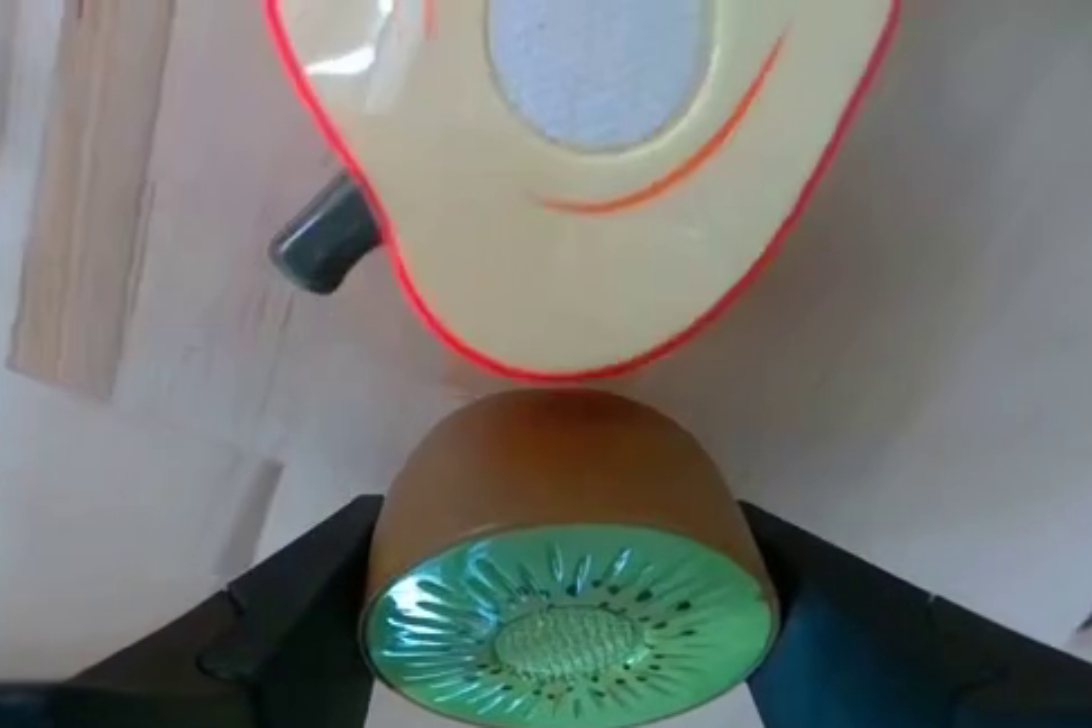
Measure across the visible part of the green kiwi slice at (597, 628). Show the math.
True size ≈ 4.6 cm
Edges: (365, 628), (774, 628)
Apparent size = 774 - 365 = 409 px
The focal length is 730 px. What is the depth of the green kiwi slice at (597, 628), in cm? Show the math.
Depth = focal length × true size / apparent size = 730 × 4.6 / 409 = 8.2 cm
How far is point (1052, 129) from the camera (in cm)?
9.3
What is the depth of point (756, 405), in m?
0.108
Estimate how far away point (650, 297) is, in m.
0.072
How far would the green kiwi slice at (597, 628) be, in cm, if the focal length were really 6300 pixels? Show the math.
Depth = focal length × true size / apparent size = 6300 × 4.6 / 409 = 70.9 cm
